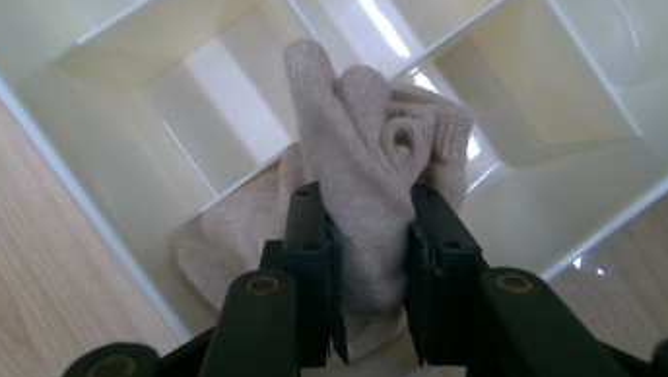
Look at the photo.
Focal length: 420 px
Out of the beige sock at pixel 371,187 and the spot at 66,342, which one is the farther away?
That would be the spot at 66,342.
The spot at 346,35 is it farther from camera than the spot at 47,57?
Yes
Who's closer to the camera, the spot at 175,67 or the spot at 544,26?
Going with the spot at 544,26.
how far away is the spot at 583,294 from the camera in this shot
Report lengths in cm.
I'd say 17.7 cm.
